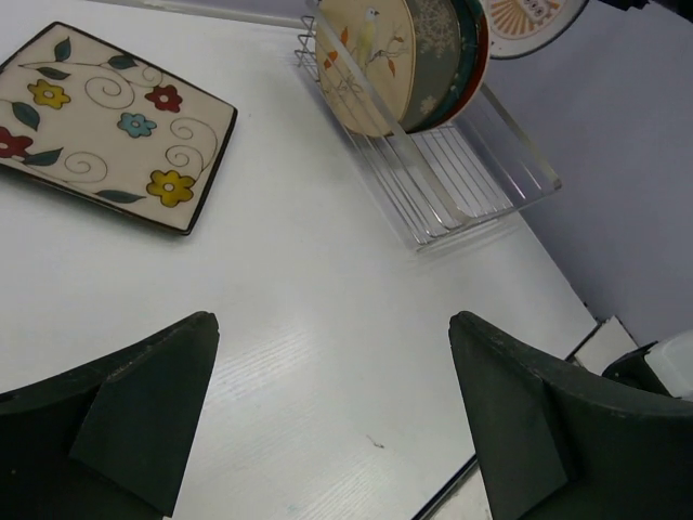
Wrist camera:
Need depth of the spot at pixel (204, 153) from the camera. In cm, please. 47.1 cm
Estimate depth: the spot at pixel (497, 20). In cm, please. 56.4 cm
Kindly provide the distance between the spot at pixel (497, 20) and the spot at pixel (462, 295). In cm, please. 37.6 cm
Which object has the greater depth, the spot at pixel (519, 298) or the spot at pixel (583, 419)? the spot at pixel (519, 298)
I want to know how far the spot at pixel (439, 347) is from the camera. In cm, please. 52.7 cm
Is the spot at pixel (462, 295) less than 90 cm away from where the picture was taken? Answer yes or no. yes
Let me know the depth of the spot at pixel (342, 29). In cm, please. 55.8 cm
